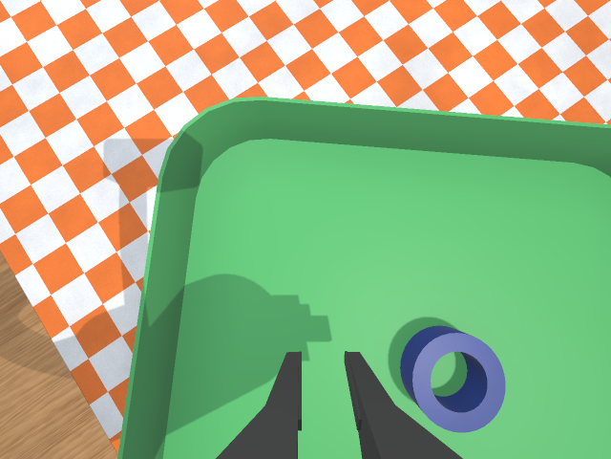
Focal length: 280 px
<question>What's the z-distance of the tray at [372, 273] from the camera? [cm] No need to be exact.</question>
<answer>18</answer>
<question>What's the z-distance of pixel [437, 228] from the camera? [cm] No need to be exact.</question>
<answer>18</answer>
<question>What's the z-distance of pixel [6, 20] from the camera? [cm] No need to be exact.</question>
<answer>20</answer>
<question>What's the z-distance of pixel [566, 29] from the camera? [cm] No need to be exact.</question>
<answer>21</answer>
<question>What's the z-distance of pixel [89, 136] from the camera? [cm] No need to be exact.</question>
<answer>19</answer>
<question>What's the z-distance of pixel [129, 124] from the camera? [cm] No need to be exact.</question>
<answer>19</answer>
<question>the depth at pixel [566, 270]? [cm] No need to be exact.</question>
<answer>18</answer>
<question>Find the depth of pixel [211, 12]. [cm] No need to be exact.</question>
<answer>20</answer>
